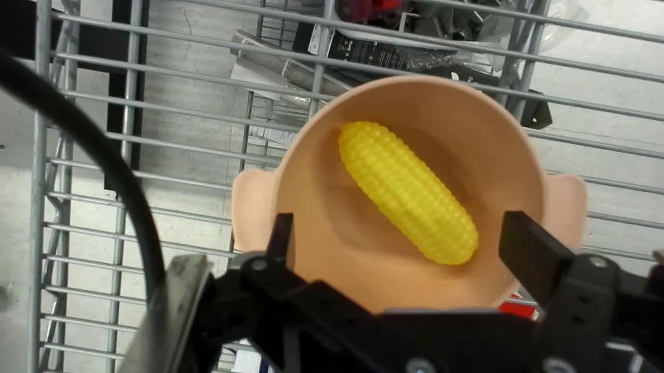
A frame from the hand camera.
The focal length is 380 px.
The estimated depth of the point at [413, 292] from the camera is 20.0 centimeters.
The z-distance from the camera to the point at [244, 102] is 86.7 centimeters.
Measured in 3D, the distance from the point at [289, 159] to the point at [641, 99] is 97.8 centimeters.
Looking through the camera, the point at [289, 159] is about 16.2 centimeters away.
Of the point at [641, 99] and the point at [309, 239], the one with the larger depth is the point at [641, 99].
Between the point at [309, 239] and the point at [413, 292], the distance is 6.2 centimeters.
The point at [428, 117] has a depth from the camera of 17.6 centimeters.
